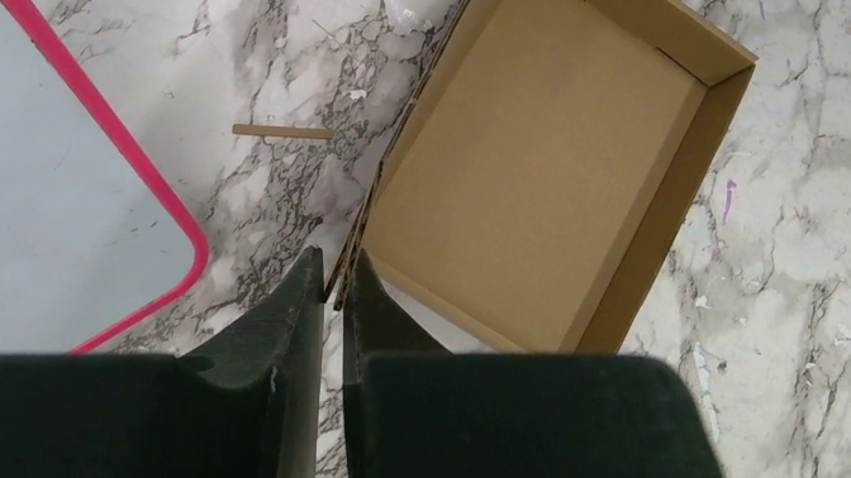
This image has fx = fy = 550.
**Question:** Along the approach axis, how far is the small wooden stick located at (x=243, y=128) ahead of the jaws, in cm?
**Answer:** Estimated 11.7 cm.

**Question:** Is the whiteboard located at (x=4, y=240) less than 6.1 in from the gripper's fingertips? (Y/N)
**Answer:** Y

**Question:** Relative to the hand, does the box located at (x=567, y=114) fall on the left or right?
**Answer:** Right, no doubt.

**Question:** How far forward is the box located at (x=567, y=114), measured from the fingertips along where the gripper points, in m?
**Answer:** Approximately 0.141 m.

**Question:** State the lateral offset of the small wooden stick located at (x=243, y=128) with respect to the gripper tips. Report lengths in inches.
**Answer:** 2.0 in to the left to line up with the small wooden stick located at (x=243, y=128).

